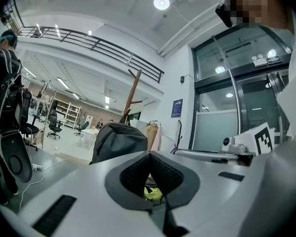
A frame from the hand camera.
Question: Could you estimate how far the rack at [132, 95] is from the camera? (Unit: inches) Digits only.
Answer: 22.9

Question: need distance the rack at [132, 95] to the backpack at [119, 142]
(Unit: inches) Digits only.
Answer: 14.2

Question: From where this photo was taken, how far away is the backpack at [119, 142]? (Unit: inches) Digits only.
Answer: 15.0

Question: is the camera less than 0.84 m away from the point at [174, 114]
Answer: No

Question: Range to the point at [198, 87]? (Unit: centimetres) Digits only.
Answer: 175.0

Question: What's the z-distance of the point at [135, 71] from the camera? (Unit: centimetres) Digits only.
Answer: 220.4

